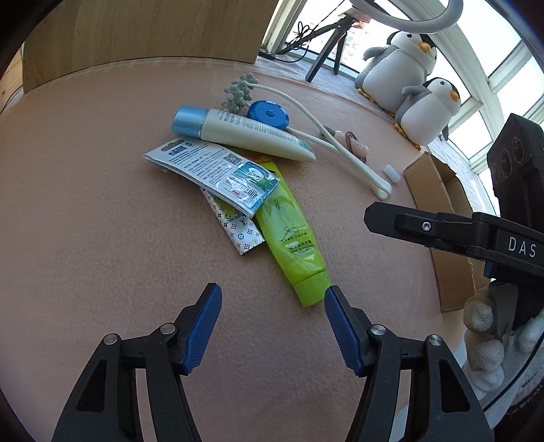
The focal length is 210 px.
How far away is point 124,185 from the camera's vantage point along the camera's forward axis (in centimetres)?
14.3

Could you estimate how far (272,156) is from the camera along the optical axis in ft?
0.69

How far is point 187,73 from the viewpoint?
9.13 inches

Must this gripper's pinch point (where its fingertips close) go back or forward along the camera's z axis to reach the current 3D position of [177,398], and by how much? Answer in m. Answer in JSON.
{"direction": "back", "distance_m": 0.090}

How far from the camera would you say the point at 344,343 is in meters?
0.08

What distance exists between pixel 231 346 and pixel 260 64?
446 millimetres

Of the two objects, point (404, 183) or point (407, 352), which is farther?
point (404, 183)

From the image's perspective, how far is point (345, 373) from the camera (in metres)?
0.15

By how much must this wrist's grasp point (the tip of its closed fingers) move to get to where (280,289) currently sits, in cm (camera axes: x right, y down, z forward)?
(0.6, 1.0, 2.9)

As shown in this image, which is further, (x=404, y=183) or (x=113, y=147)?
(x=404, y=183)

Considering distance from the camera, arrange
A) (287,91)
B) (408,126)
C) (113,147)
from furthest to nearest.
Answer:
(408,126) > (287,91) > (113,147)

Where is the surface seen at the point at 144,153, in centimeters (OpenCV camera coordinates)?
(-12.2, -7.4, 16.1)

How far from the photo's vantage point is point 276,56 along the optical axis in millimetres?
355

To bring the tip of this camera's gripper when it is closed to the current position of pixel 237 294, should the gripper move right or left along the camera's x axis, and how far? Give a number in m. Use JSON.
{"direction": "left", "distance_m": 0.026}

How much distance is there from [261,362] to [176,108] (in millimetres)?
268

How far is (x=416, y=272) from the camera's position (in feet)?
0.75

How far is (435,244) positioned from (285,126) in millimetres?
204

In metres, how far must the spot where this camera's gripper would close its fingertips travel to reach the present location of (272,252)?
0.03

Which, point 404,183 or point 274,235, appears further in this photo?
point 404,183

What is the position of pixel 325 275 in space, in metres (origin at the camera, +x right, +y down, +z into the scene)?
(0.039, 0.033, 0.152)

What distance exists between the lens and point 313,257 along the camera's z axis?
15.5 cm

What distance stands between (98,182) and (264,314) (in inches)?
7.22

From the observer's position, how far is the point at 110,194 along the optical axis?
13.6 centimetres

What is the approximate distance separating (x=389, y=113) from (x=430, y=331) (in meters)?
0.54

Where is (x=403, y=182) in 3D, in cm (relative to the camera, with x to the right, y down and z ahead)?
(22.2, -8.5, 30.3)

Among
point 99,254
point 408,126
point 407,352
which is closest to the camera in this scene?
point 407,352

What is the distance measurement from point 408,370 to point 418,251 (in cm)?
16.4
